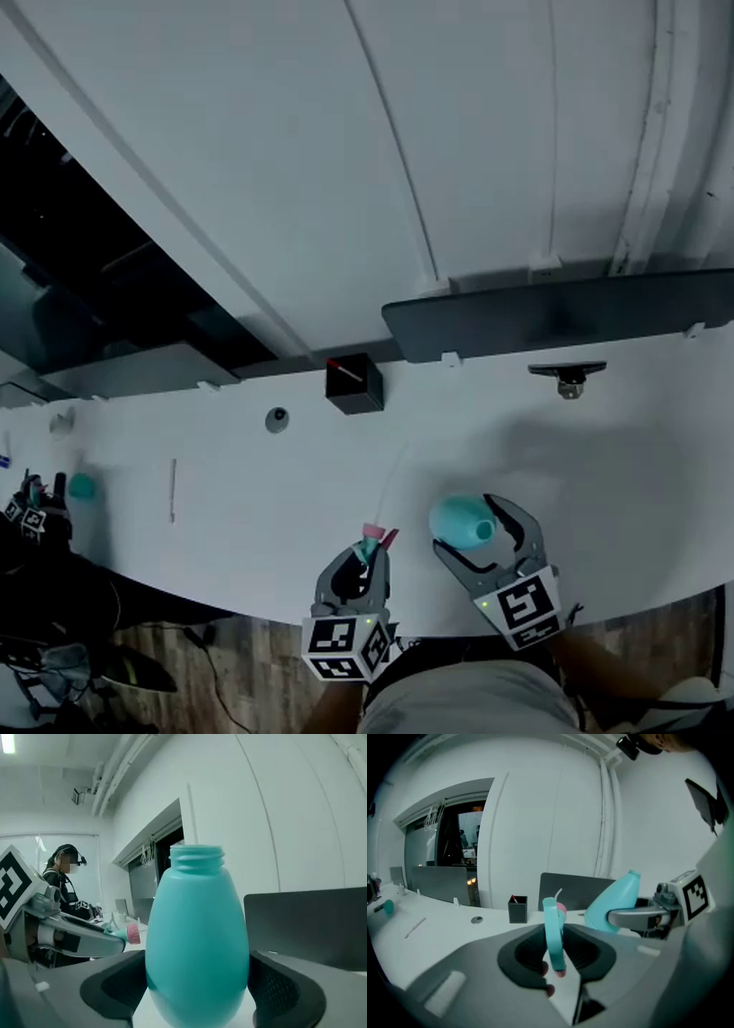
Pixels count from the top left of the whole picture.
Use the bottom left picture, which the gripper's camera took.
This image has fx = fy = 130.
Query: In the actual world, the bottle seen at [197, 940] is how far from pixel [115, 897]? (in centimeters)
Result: 275.7 cm
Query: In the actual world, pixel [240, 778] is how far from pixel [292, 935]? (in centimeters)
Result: 80.8 cm
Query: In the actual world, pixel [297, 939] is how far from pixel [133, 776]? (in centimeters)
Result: 260.2 cm
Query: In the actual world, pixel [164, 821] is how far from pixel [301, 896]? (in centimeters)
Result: 128.9 cm
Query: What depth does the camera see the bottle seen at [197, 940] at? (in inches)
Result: 2.7 in
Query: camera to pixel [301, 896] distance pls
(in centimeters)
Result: 25.0 cm
